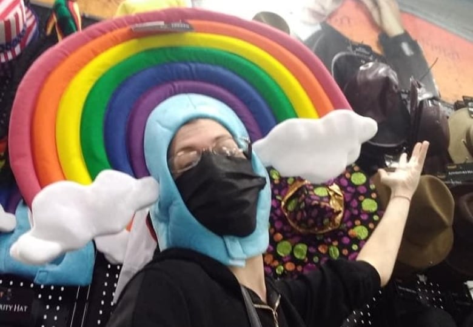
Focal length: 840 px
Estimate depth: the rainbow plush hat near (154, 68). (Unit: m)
1.55m

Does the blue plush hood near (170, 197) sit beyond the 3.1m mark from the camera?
nope

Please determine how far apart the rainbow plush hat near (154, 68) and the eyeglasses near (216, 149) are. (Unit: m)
0.22m

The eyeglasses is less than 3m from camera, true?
yep

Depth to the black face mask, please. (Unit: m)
1.39m

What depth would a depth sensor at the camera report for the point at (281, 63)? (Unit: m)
1.62m

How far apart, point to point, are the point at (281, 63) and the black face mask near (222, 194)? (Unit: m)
0.36m

